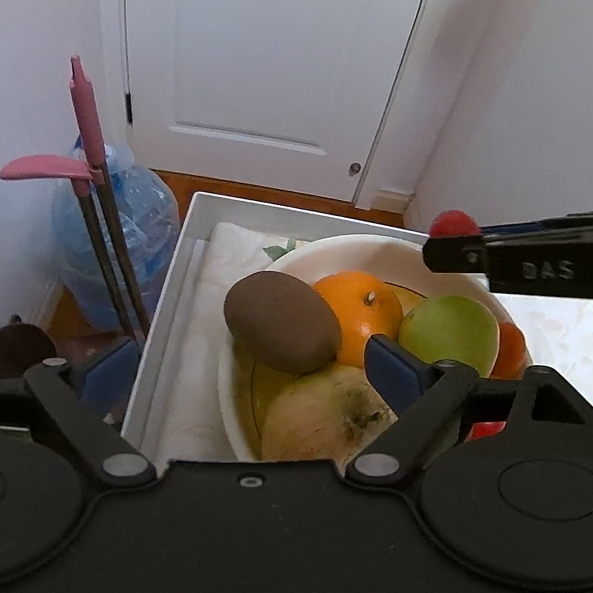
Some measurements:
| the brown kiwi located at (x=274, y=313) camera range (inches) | 8 |
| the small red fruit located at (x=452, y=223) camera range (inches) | 8 |
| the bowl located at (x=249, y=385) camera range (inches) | 8 |
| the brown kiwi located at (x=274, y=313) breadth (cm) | 6 |
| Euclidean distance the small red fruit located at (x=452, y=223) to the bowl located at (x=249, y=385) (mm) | 136 |
